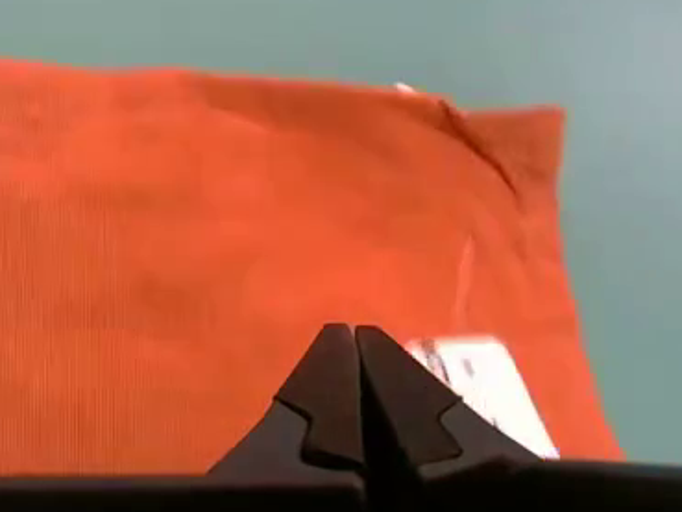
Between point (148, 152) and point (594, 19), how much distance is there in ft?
0.690

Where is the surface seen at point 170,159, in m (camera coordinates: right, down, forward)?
(-0.049, -0.028, 0.171)

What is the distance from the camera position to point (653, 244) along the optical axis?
0.754 feet

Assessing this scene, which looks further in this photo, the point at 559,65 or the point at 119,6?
the point at 559,65

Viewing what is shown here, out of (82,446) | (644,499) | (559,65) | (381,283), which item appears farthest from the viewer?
(559,65)

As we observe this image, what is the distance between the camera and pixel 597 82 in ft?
0.839

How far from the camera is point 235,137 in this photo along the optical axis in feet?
0.599

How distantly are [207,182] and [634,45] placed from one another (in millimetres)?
211

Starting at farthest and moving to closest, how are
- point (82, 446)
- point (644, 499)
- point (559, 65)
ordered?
point (559, 65) > point (82, 446) > point (644, 499)

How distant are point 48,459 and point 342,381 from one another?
0.089 m

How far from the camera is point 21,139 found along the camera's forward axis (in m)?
0.157

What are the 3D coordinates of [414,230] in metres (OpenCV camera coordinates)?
(0.023, -0.008, 0.194)

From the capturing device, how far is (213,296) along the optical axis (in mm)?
162

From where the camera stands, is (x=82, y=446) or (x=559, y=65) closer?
(x=82, y=446)

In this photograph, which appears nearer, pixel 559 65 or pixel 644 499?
pixel 644 499

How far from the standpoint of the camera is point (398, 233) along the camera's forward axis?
0.629ft

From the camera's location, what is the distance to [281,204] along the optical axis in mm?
181

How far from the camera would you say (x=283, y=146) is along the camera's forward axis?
18.8 cm

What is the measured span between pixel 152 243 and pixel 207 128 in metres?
0.042

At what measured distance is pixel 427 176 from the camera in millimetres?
202

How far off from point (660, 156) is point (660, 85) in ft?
0.133

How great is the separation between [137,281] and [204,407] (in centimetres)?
3.7

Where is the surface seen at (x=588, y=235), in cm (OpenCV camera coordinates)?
(8.6, -0.7, 21.9)
